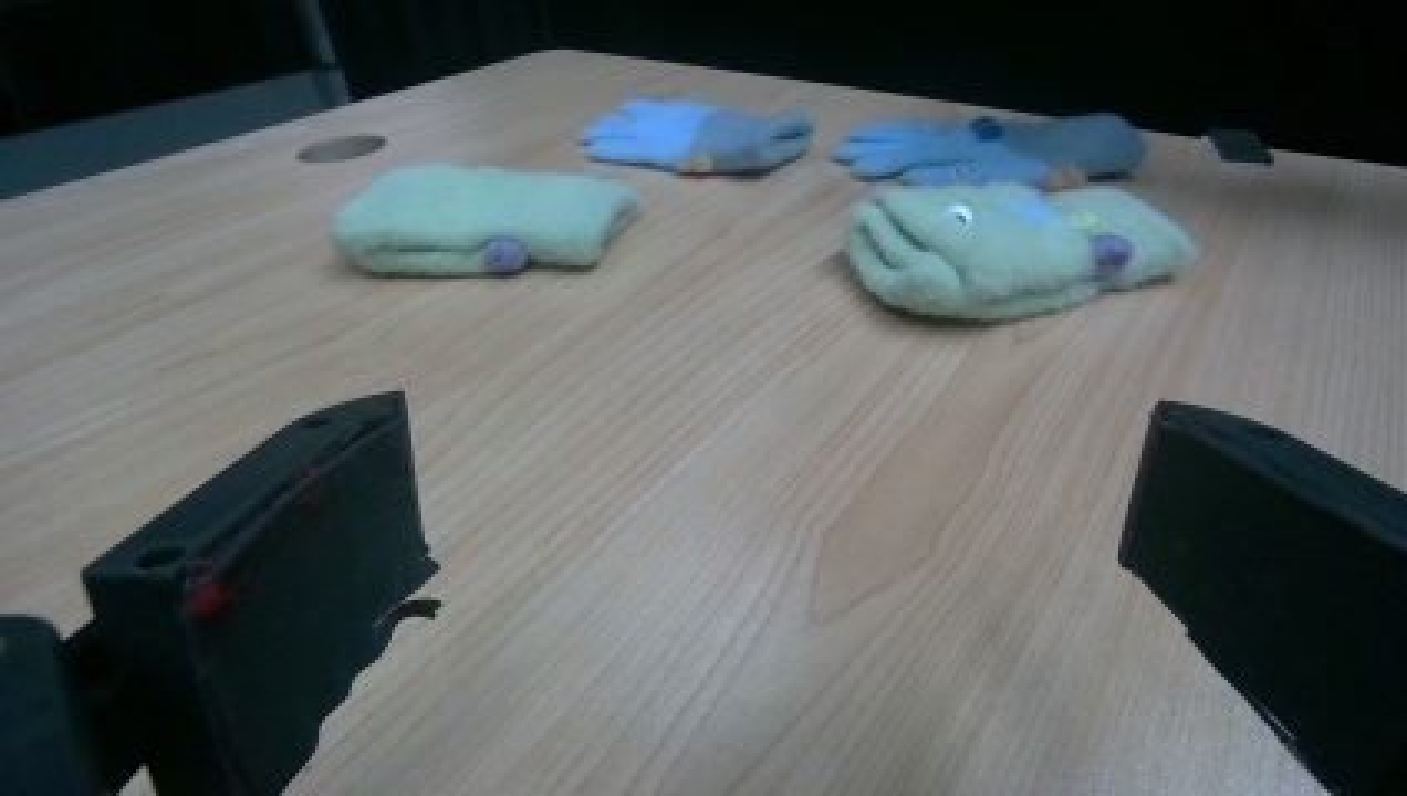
Input: between the blue face glove seen at <681, 137> and the green face mitten seen at <970, 253> which is further from camera
Output: the blue face glove
Input: Length of the green face mitten seen at <970, 253>?
Output: 12.4 centimeters
